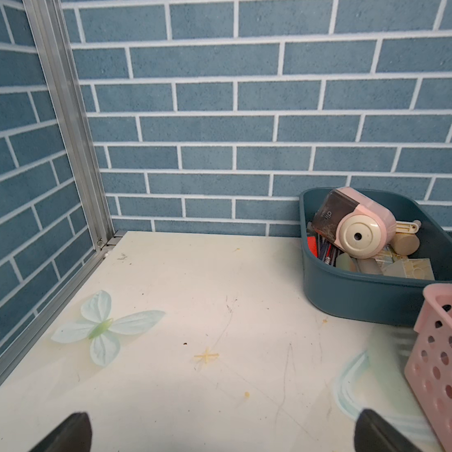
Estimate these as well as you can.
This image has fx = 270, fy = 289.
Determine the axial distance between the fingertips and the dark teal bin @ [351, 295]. 174 millimetres
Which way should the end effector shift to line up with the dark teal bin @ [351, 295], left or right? right
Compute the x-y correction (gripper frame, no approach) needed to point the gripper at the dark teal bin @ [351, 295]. right 134 millimetres / down 71 millimetres
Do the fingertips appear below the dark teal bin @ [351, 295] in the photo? yes
